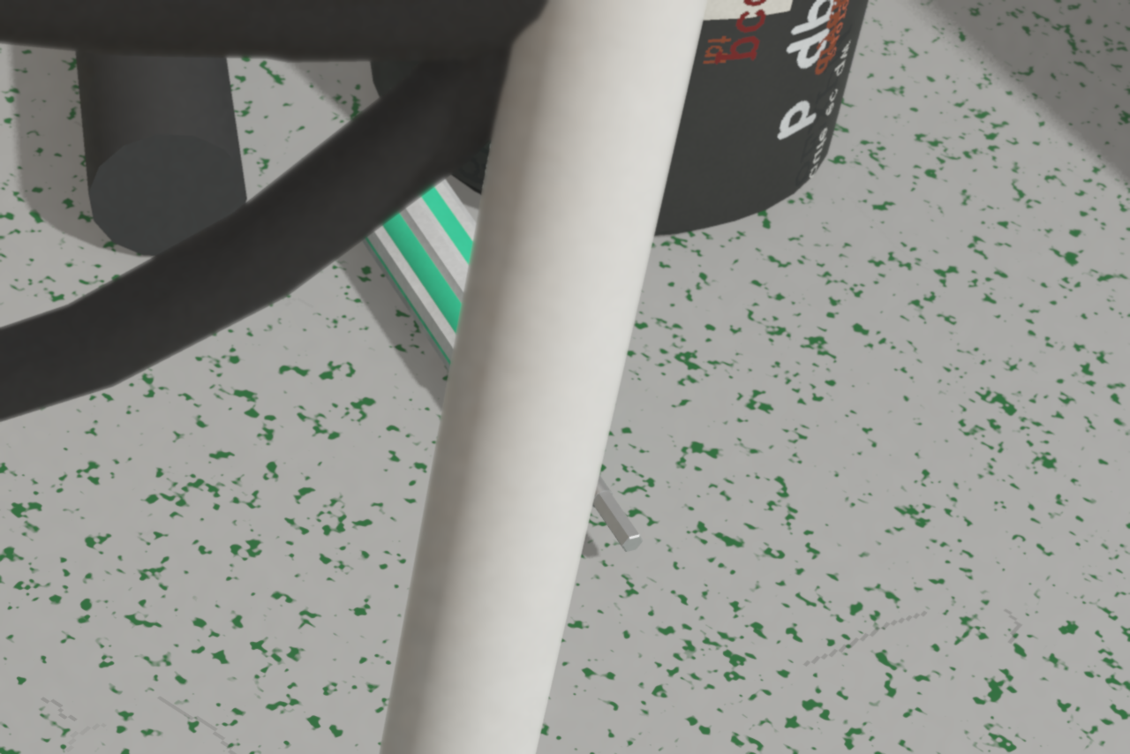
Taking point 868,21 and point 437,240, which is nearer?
point 437,240

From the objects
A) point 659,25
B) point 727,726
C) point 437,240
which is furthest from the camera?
point 437,240

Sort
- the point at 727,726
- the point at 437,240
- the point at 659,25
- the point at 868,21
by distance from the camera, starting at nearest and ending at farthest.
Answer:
the point at 659,25, the point at 727,726, the point at 437,240, the point at 868,21

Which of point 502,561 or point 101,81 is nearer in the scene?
point 502,561

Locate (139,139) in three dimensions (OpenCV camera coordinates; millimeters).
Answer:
(-66, -37, 525)

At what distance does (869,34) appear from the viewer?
0.62 meters

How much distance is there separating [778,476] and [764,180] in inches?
2.34

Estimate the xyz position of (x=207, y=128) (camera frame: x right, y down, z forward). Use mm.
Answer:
(-56, -39, 530)

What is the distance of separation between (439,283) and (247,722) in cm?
8.8

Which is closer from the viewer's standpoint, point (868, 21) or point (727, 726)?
point (727, 726)

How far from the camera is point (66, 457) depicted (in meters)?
0.50

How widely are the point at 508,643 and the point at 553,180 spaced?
1.72 inches

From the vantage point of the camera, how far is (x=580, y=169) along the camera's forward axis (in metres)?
0.23

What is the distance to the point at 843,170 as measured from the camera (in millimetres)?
590

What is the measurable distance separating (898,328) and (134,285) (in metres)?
0.32

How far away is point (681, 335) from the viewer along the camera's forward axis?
54.9 centimetres

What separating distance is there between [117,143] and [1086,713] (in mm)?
172

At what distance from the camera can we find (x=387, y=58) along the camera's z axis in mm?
231

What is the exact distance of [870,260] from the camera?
57.2cm

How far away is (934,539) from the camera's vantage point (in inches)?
20.53

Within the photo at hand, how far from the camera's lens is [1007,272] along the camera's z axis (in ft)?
1.89

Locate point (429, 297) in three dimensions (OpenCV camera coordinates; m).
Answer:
(-0.021, -0.012, 0.528)
